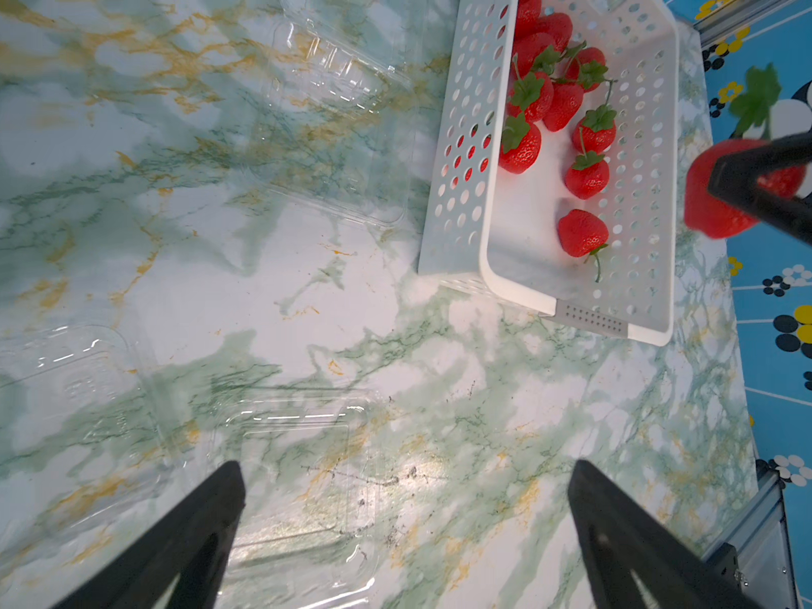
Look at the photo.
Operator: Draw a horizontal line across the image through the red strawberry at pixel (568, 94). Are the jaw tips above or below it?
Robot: Below
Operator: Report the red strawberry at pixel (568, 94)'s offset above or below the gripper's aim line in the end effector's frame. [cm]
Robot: Up: 9.4 cm
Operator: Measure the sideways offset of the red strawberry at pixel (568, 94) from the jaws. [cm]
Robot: Right: 15.4 cm
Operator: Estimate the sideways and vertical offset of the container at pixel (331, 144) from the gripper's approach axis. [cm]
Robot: Left: 4.7 cm, up: 6.4 cm
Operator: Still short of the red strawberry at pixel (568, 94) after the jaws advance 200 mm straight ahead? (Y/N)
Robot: Y
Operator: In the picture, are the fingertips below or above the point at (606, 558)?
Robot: Above
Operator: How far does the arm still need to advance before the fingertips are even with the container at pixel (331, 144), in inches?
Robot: ~7.4 in
